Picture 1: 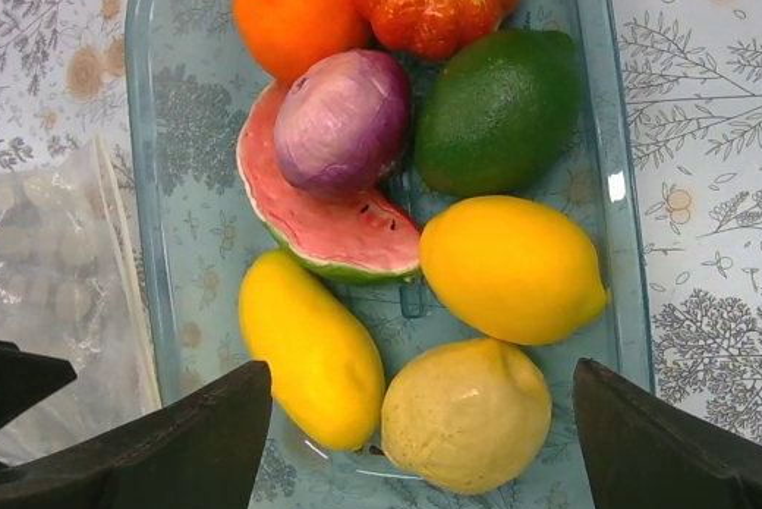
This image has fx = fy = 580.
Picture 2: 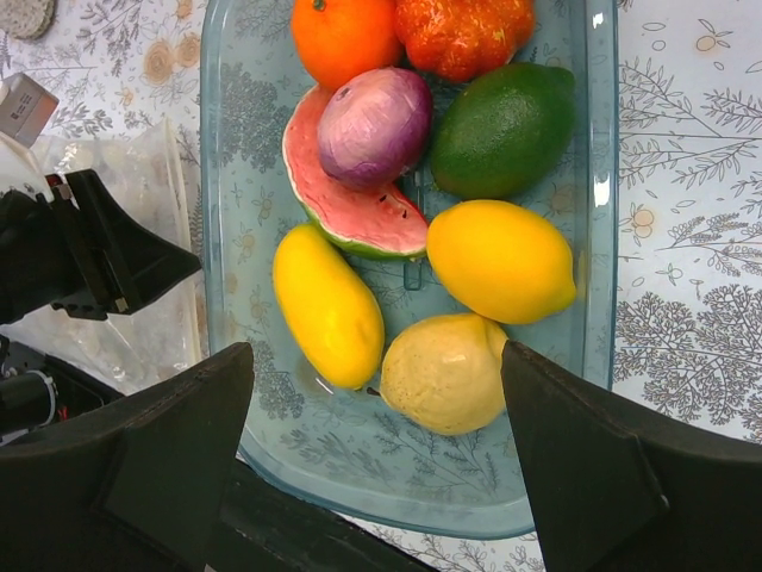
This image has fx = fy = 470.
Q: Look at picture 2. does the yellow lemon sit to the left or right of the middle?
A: Right.
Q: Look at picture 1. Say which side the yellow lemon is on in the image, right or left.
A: Right.
